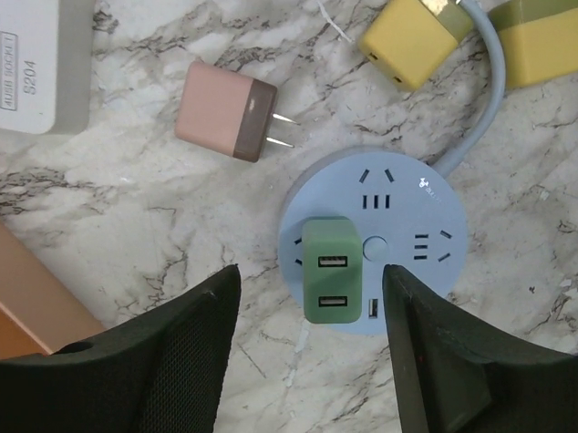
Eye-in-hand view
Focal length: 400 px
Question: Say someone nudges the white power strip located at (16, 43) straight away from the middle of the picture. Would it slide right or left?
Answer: Left

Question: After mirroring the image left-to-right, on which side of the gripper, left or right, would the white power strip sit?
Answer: Right

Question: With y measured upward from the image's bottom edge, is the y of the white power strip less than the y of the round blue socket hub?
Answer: No

